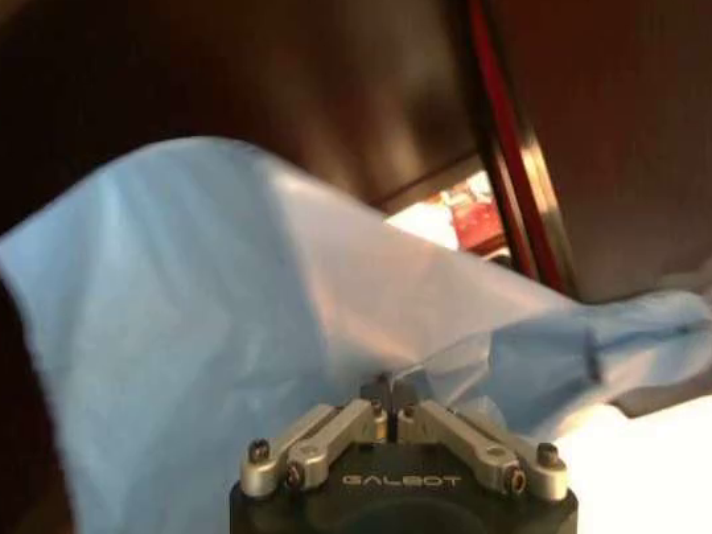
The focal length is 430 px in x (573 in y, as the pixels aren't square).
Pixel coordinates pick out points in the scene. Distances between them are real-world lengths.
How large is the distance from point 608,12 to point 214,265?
0.888 ft

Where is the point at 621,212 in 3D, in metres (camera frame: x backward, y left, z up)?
(-0.251, -0.159, 0.025)

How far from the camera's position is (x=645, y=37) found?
9.93 inches

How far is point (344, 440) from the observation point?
0.151 m

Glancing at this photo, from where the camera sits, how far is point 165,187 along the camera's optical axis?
10.26 inches

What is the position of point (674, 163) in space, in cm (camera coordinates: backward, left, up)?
(-24.5, -18.7, 4.6)

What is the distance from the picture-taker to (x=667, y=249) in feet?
0.799

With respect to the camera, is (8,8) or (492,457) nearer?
(492,457)

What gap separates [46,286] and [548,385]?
1.004ft

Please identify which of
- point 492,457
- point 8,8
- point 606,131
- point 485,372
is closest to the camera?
point 492,457

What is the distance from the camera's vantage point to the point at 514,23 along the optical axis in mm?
275

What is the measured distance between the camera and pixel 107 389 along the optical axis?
0.898 ft

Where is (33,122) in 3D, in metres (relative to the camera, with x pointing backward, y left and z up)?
(-0.448, 0.335, 0.113)

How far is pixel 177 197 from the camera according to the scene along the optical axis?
0.261m

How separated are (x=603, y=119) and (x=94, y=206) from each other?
12.52 inches

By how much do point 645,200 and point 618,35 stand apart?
7.9cm

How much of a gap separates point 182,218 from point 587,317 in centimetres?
23.4

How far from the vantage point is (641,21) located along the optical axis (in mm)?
253

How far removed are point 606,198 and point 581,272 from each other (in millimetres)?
37

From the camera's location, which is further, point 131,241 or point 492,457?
point 131,241

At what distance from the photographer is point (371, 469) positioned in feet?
0.470

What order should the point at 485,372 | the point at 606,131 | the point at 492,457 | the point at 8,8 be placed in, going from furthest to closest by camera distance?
the point at 8,8 → the point at 606,131 → the point at 485,372 → the point at 492,457

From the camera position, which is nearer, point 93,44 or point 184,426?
point 184,426
